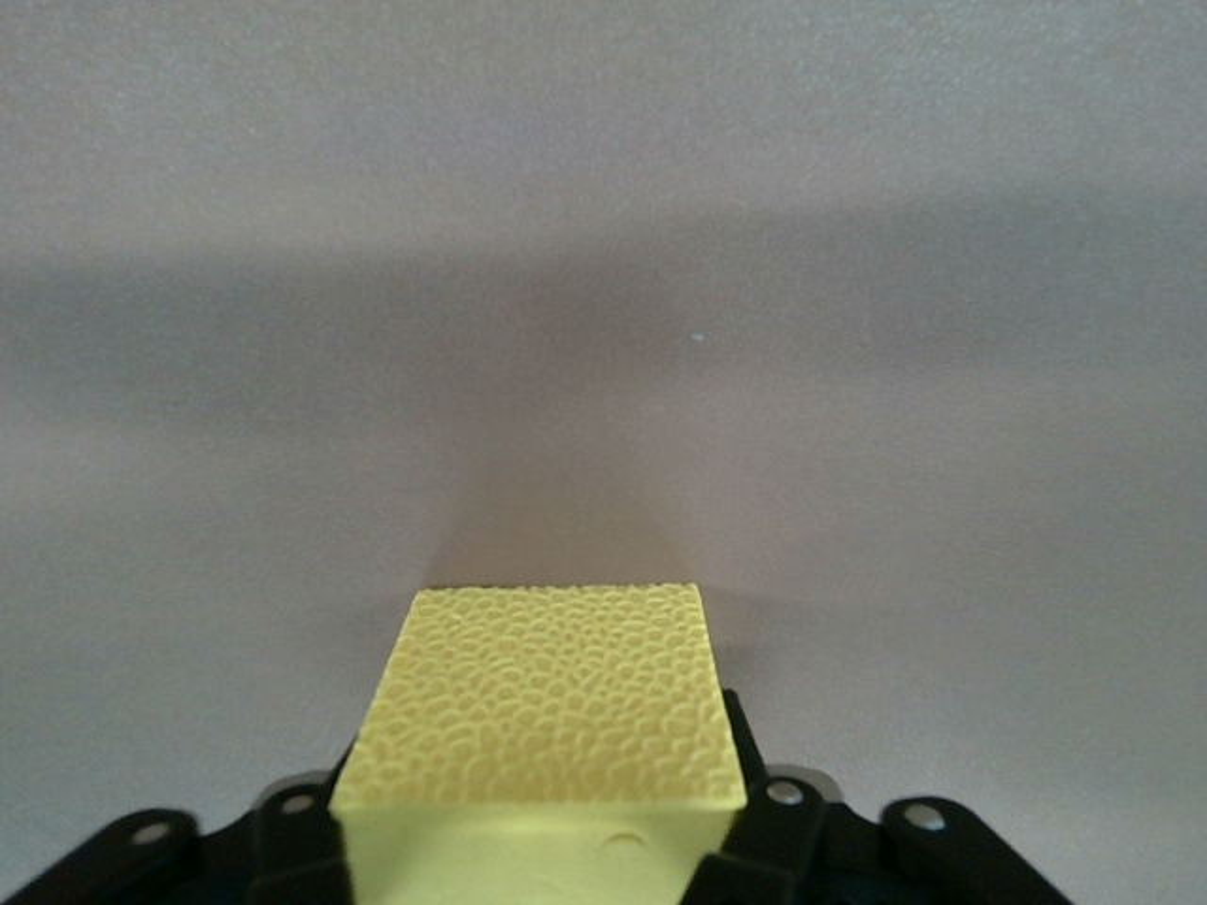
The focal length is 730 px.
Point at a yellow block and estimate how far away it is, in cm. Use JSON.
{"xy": [542, 758], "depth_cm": 10.7}
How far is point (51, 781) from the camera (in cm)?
17.9
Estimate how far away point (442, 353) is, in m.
0.141
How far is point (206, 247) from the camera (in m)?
0.133
